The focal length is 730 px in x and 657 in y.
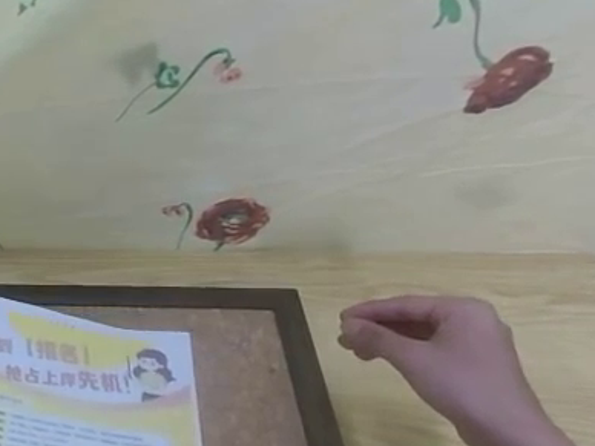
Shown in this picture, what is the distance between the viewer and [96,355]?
59.9 centimetres

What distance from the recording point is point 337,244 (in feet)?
2.56

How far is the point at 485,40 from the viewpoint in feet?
2.07

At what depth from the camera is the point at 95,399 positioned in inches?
22.35

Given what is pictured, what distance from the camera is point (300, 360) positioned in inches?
25.85

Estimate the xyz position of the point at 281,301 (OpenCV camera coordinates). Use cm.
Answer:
(-1.4, 7.8, 69.9)

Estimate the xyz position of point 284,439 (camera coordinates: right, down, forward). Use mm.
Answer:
(-10, 185, 597)

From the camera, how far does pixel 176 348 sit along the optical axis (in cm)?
63.8

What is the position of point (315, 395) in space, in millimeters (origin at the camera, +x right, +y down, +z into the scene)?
(13, 154, 633)

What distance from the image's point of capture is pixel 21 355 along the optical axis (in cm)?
55.8

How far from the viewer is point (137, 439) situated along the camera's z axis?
0.56m

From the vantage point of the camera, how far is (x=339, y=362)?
66.4cm
